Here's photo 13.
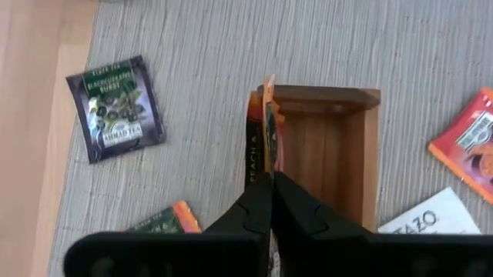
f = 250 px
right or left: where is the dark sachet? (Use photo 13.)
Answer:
left
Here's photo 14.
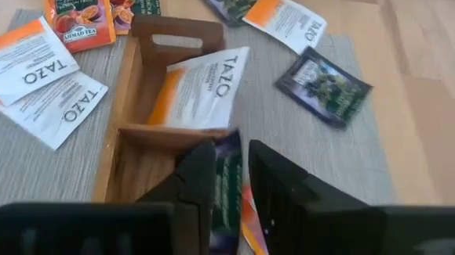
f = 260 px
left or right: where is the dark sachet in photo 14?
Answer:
right
